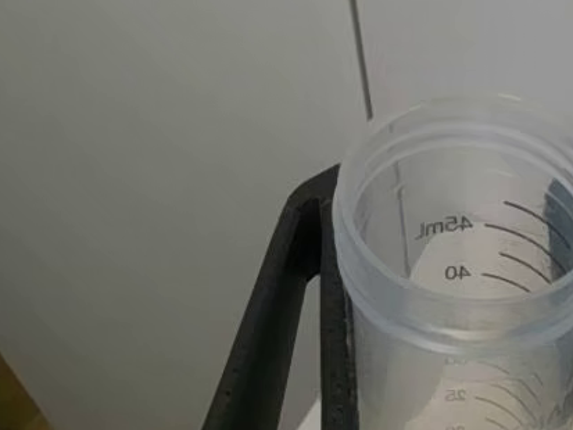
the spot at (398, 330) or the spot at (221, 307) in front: The spot at (398, 330)
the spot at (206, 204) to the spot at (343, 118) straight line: 5.4 in
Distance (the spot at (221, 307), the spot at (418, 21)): 11.5 in
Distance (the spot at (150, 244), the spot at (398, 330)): 19.0 in
